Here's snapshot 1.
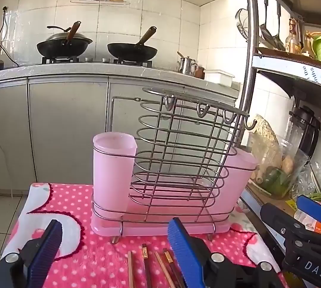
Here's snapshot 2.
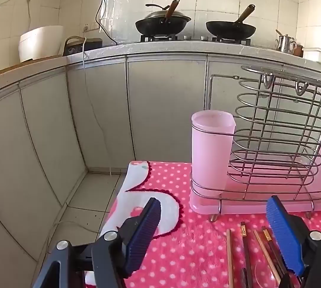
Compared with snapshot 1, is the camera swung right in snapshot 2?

no

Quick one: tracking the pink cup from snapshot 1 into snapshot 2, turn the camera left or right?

right

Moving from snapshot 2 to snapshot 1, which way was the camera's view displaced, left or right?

right

